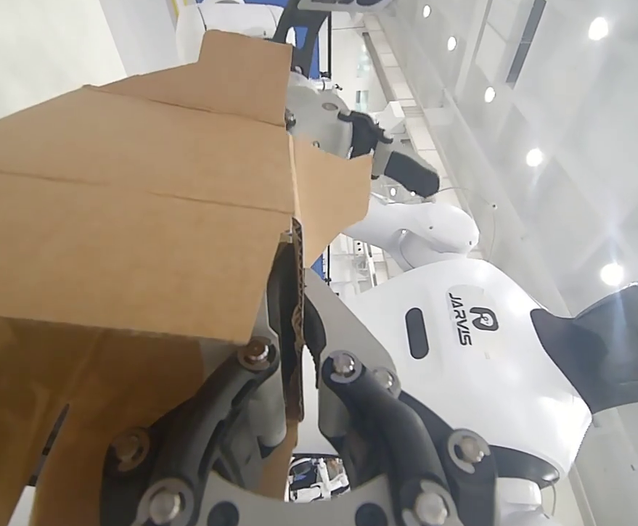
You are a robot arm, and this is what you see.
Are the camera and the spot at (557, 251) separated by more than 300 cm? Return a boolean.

true

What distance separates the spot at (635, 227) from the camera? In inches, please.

134.7 in, roughly.

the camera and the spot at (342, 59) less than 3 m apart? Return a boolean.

false

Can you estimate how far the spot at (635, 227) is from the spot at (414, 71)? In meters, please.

approx 4.630 m

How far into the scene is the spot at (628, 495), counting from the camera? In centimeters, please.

Maybe 334.2 cm.

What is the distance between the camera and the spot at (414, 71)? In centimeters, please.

It's roughly 650.3 cm from the lens.

